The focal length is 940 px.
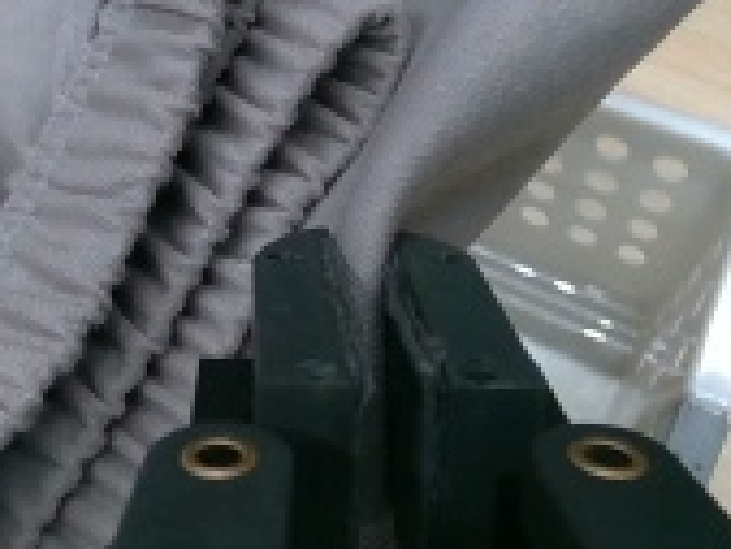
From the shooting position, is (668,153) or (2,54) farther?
(668,153)

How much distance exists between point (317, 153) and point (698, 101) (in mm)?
232

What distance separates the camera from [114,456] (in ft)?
0.400

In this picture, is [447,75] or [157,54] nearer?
[447,75]

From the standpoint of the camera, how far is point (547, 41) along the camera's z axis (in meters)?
0.102

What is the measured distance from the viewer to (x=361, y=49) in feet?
0.426

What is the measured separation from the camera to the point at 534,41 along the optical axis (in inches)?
4.03

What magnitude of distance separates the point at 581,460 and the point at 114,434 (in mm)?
70

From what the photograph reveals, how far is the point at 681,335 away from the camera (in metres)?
0.236

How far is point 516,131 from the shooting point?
11.1 centimetres

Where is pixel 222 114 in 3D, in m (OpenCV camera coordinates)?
(-0.020, -0.022, 0.130)

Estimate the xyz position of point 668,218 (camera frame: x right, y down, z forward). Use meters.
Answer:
(0.080, -0.015, 0.259)

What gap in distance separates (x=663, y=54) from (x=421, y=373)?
0.931 ft

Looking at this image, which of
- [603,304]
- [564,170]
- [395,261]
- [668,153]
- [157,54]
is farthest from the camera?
[603,304]

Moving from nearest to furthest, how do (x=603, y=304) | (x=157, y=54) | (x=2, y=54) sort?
(x=157, y=54), (x=2, y=54), (x=603, y=304)

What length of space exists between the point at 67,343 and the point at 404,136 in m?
0.049

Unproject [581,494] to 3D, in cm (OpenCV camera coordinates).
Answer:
(1.5, 1.6, 6.9)

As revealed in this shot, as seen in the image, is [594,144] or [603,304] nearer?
[594,144]

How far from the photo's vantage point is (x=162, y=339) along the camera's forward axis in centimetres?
12.4

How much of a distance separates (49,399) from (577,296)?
20.2 centimetres

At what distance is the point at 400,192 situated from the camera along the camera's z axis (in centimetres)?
11.0

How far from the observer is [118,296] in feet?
0.418

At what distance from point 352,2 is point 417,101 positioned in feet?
0.079
